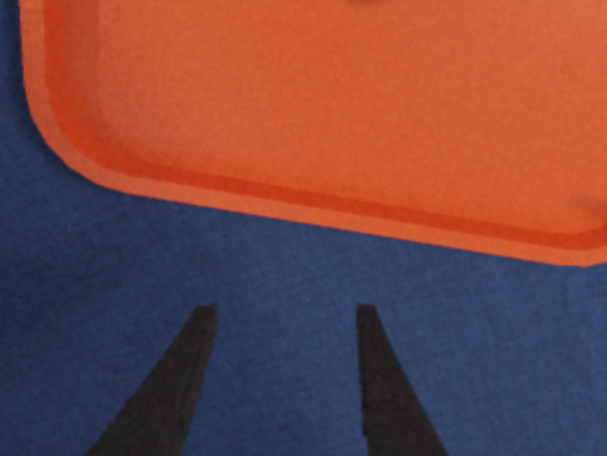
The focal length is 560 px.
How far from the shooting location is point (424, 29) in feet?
0.659

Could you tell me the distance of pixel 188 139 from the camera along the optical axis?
0.226m

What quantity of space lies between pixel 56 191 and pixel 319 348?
141 mm

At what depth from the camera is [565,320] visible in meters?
0.267

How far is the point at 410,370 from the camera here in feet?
0.939

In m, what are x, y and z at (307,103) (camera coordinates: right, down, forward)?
(0.002, -0.049, 0.217)

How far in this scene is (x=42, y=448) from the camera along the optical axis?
323 mm

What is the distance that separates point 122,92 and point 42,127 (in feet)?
0.103

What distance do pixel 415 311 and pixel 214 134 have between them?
126 millimetres

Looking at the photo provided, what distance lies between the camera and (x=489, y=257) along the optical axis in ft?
0.825

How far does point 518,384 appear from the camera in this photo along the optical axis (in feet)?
0.946

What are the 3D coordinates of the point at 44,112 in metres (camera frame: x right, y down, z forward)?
(-0.094, -0.042, 0.208)

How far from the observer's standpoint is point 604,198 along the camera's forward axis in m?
0.231
